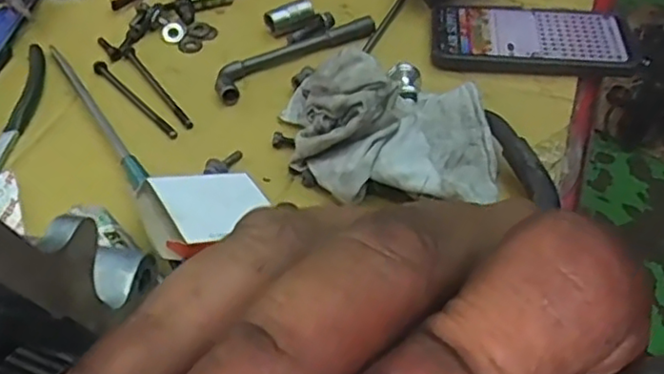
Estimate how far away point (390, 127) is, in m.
0.385
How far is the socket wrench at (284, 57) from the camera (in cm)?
51.2
